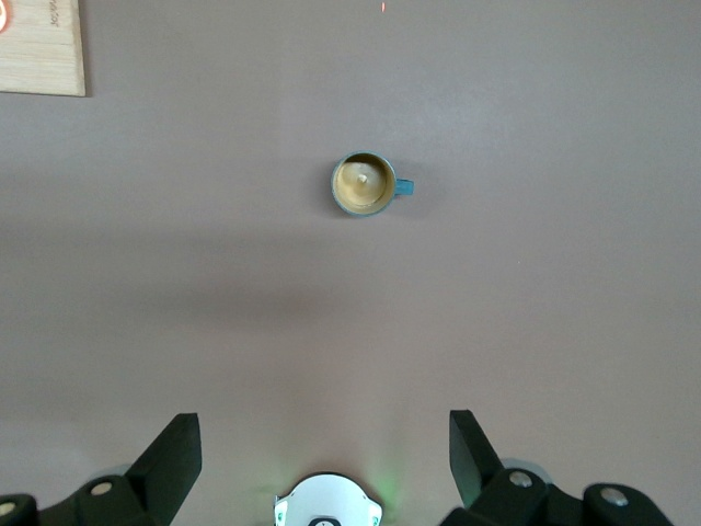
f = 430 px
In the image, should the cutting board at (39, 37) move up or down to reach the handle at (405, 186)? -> Down
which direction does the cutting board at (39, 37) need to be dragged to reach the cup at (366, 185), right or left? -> Right
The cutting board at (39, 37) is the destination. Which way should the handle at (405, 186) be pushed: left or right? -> Left
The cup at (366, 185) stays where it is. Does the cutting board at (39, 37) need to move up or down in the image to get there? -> Down
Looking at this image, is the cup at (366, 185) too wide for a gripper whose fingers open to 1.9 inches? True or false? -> True
